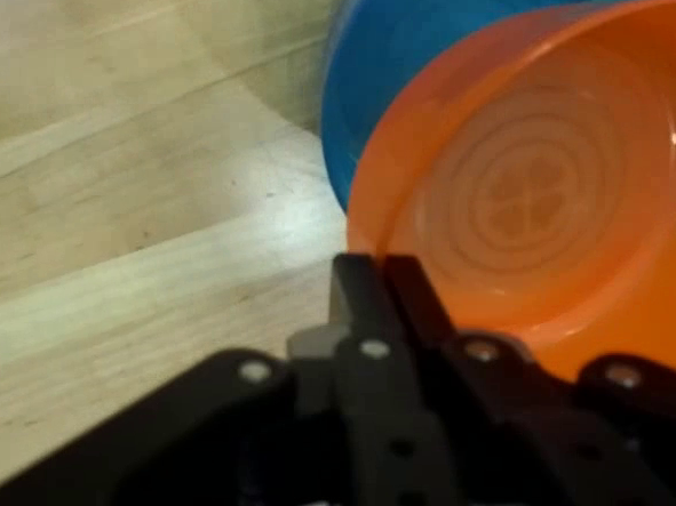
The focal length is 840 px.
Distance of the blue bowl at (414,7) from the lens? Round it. 25 centimeters.
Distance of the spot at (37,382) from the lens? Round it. 30 centimeters.
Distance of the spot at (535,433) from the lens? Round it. 10 centimeters.
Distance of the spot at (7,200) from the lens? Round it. 26 centimeters.
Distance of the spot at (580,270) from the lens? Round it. 23 centimeters.
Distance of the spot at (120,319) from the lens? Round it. 30 centimeters.
